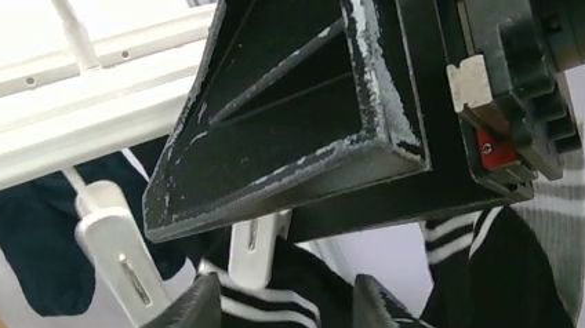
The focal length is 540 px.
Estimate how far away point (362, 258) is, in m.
0.837
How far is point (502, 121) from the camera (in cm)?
10.2
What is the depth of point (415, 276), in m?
0.774
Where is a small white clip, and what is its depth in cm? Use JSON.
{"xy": [251, 248], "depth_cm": 15.8}
